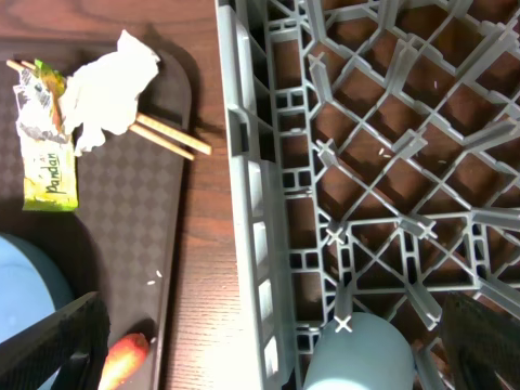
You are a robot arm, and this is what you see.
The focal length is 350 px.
In the image, to point at the light-blue cup seen at (359, 352), up or down for the end effector?
A) up
B) down
Answer: B)
Quick one: depth of the light-blue cup seen at (359, 352)?
A) 21.6 cm
B) 11.9 cm
Answer: A)
You're trying to reach the light-blue cup seen at (359, 352). Move left or right?
A) left
B) right
Answer: B)
